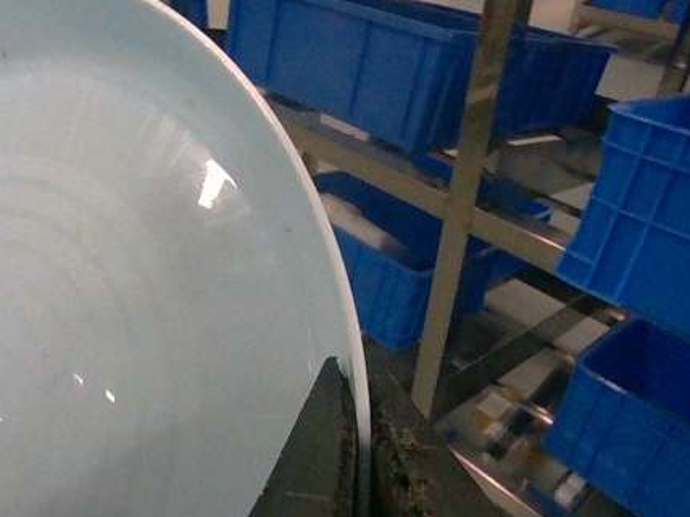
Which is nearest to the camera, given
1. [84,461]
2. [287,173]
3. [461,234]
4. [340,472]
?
[340,472]

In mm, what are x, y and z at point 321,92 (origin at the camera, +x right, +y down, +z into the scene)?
(-39, -262, 1010)

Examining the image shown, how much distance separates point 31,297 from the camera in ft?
0.42

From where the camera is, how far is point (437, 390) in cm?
101.6

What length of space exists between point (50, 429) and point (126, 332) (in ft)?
0.08

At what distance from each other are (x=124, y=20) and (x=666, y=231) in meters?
0.54

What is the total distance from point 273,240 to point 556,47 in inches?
44.17

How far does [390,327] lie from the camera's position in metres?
1.19

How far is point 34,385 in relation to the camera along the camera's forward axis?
12.4cm

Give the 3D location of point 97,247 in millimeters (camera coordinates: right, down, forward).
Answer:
(-50, -2, 126)

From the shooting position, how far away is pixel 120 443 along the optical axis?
0.12 meters

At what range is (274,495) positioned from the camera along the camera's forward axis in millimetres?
71

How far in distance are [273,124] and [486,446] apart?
1.37m

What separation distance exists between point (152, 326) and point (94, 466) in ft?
0.09

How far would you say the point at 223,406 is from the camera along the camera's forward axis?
11.3 centimetres

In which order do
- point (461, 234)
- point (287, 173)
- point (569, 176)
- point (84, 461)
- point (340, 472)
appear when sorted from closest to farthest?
point (340, 472), point (287, 173), point (84, 461), point (461, 234), point (569, 176)

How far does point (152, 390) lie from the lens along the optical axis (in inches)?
4.65

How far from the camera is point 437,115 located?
92.0cm

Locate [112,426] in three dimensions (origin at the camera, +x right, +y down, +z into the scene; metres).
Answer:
(-0.044, 0.031, 0.119)

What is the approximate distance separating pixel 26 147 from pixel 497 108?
68.4cm

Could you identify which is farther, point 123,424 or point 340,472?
point 123,424

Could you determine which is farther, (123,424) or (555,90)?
(555,90)

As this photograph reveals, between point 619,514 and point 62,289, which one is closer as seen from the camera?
point 62,289
